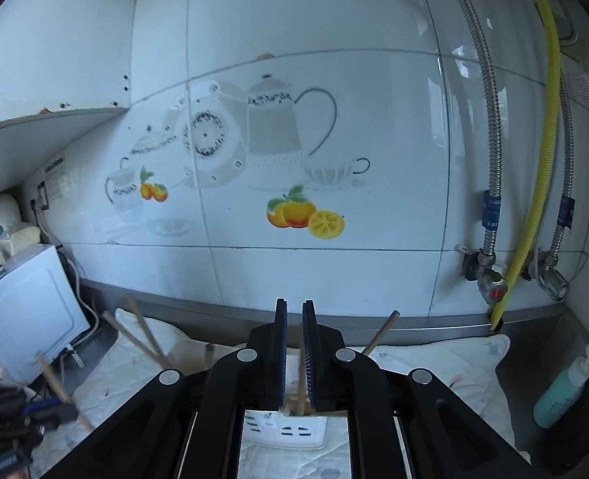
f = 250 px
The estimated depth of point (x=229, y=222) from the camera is 34 centimetres.
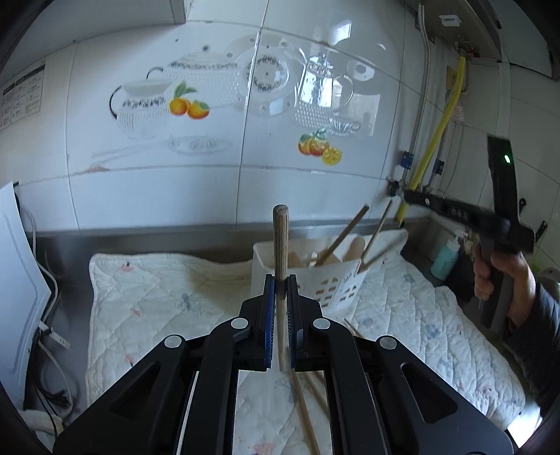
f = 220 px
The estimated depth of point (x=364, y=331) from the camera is 34 centimetres.
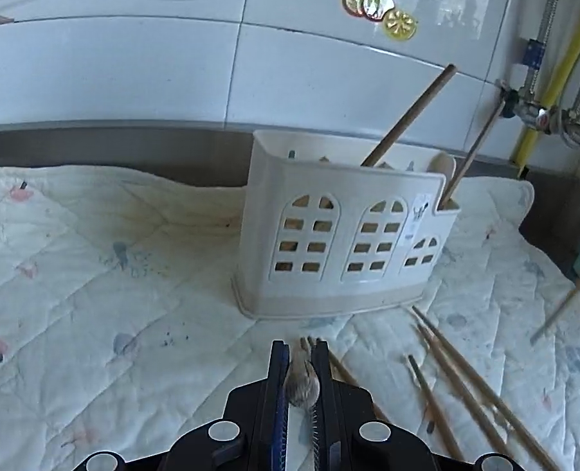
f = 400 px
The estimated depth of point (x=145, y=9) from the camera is 32 centimetres.
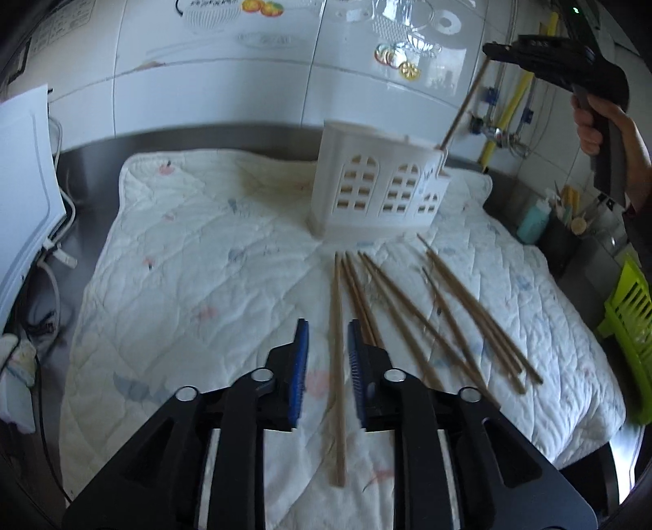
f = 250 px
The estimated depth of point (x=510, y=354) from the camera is 22 centimetres.
